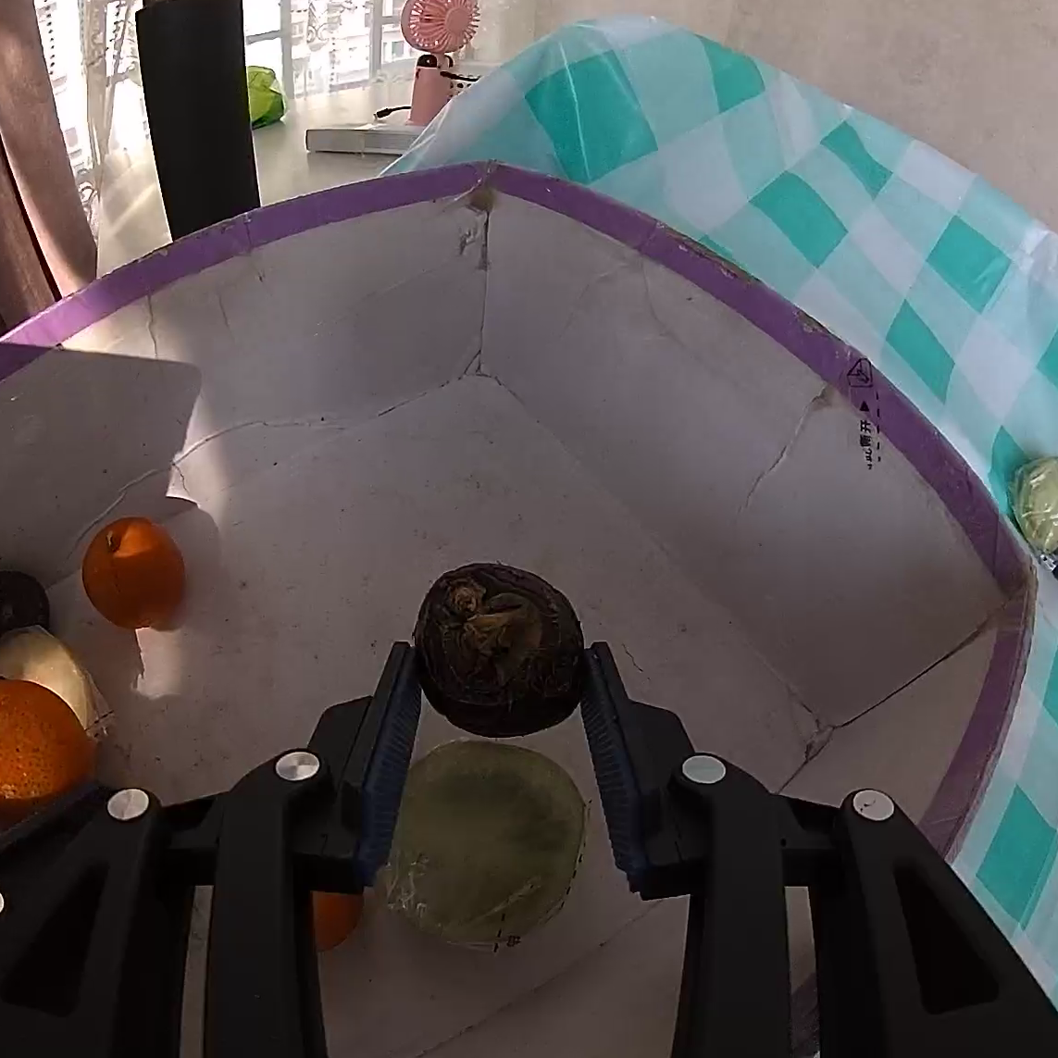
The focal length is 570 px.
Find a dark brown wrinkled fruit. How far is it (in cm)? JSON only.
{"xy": [497, 640], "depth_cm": 11.1}
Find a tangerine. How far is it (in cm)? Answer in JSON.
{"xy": [132, 560], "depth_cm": 17.9}
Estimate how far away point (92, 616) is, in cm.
19.9
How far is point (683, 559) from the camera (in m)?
0.225
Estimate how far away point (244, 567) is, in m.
0.219
